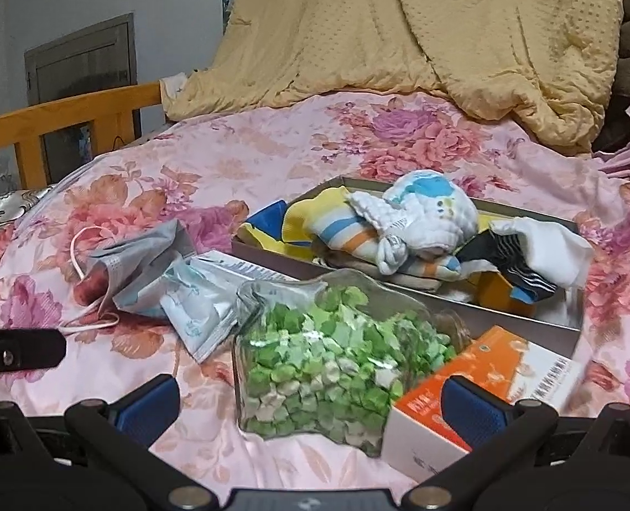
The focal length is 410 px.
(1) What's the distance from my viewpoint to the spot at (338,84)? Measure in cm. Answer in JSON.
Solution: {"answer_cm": 91}
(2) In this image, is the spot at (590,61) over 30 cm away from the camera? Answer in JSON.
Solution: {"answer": true}
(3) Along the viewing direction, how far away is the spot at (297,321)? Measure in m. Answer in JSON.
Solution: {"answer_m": 0.28}
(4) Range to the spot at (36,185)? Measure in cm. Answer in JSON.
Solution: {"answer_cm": 61}
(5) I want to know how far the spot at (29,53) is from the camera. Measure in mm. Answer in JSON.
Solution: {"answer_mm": 1741}
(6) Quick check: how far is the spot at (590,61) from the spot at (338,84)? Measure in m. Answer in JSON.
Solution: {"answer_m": 0.59}
